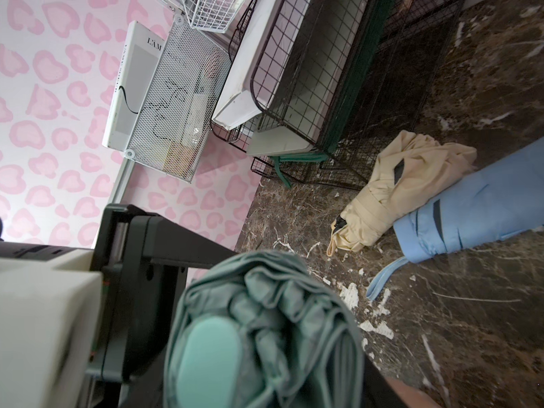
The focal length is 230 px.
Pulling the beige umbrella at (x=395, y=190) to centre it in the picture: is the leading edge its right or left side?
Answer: Left.
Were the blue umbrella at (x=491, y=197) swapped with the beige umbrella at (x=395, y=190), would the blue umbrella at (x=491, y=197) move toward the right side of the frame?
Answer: No.
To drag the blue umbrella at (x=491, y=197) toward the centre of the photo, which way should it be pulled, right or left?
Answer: Left.
